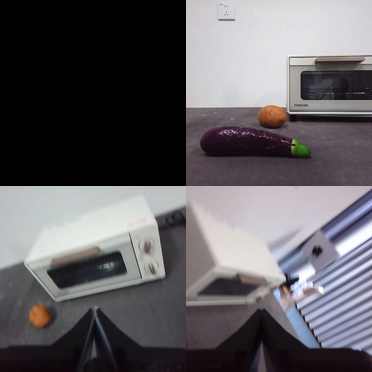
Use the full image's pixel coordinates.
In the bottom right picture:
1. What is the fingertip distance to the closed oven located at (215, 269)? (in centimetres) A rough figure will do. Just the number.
27
